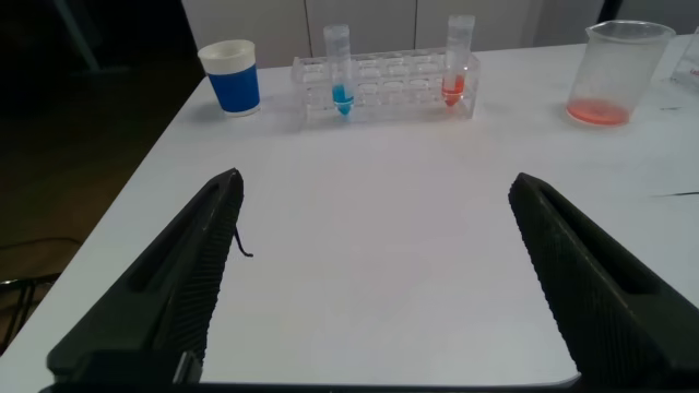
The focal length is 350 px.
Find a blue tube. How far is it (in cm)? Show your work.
Position in the image: (340, 74)
Opposite edges: (335, 25), (344, 116)
Size in the image = sqrt((344 - 335)^2 + (116 - 25)^2) = 91 px
Actual size: about 11.3 cm
Distance = focal length * actual size / size in the image = 350 * 11.3 / 91 = 43.5 cm
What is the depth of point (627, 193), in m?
0.35
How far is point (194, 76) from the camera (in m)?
2.75
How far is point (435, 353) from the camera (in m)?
0.24
